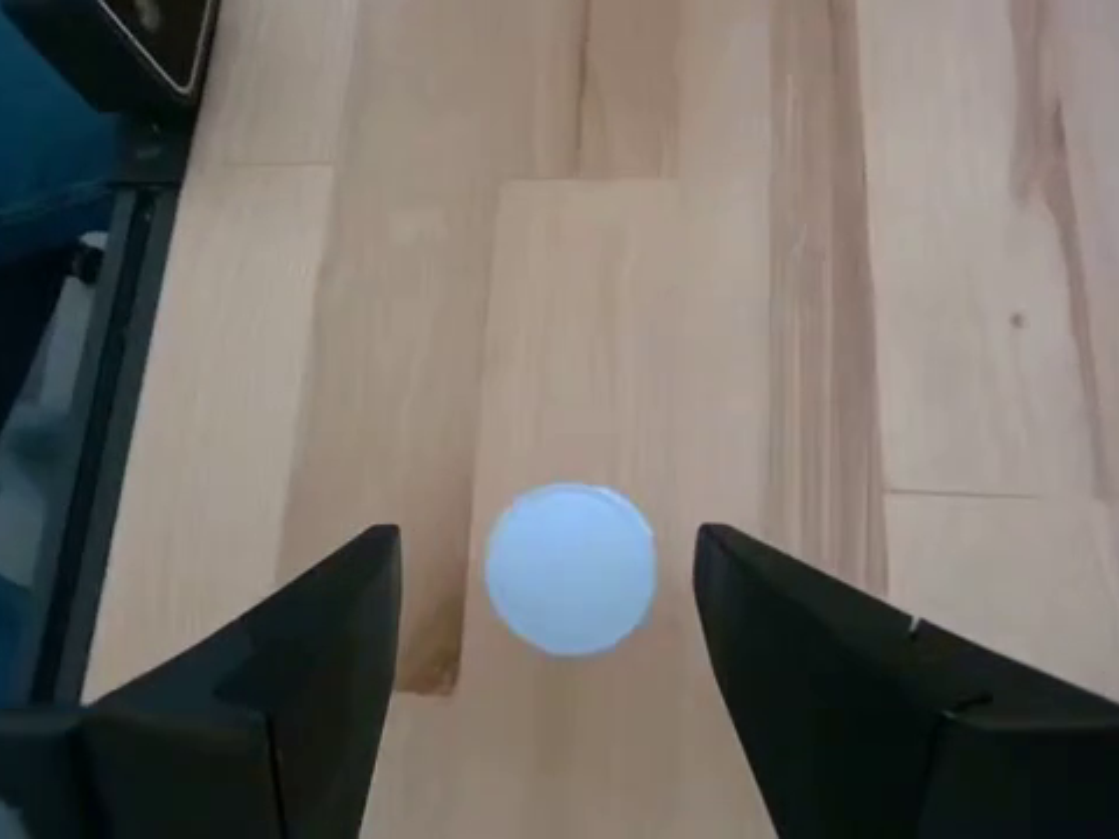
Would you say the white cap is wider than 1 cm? yes
